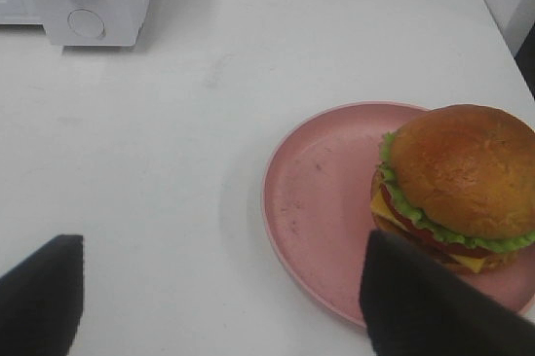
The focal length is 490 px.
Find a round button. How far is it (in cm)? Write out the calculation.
Position in the image: (85, 23)
Edges: (68, 23), (102, 23)
Size in pixels = 102 - 68 = 34 px
Real size ~ 3.5 cm
Distance from the camera = focal length * real size / size in pixels = 490 * 3.5 / 34 = 50.4 cm
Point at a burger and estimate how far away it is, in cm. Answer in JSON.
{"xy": [453, 185], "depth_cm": 30.7}
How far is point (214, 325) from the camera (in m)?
0.343
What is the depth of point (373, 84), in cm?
49.3
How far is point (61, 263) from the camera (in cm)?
10.3
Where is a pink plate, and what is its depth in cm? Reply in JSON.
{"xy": [322, 167], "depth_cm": 41.8}
